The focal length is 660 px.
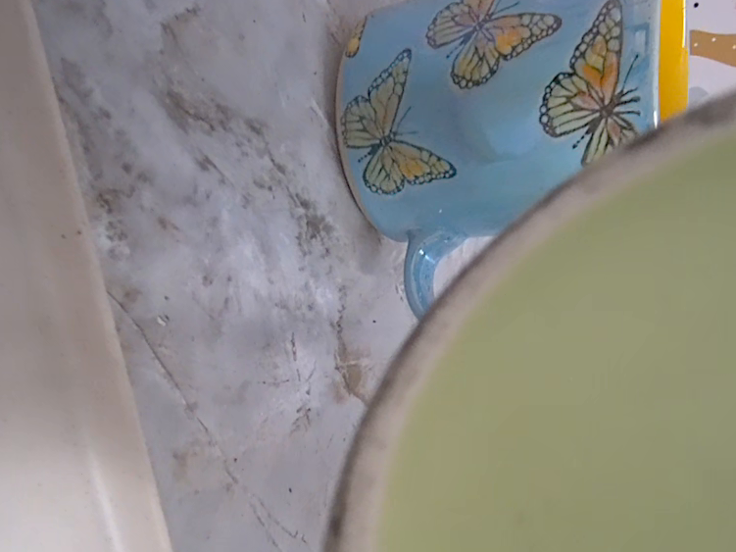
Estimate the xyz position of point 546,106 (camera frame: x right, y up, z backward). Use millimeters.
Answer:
(55, 47, -219)

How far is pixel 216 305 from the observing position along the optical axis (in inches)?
7.91

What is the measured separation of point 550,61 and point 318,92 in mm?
81

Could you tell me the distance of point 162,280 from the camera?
0.183 metres

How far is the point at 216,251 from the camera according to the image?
20.2 centimetres

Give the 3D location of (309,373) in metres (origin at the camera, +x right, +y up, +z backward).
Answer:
(-0.022, -0.035, -0.240)

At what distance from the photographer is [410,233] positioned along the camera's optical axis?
27.1cm

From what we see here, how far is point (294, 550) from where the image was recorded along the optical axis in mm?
228

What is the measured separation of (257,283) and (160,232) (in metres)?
0.041

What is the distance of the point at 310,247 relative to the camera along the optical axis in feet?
0.800

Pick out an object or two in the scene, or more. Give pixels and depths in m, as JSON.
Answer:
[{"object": "blue butterfly mug", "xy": [492, 105], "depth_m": 0.227}]

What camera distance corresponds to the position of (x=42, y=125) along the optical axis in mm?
157

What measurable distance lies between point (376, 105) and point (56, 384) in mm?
145

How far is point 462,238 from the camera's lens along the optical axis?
0.882 feet
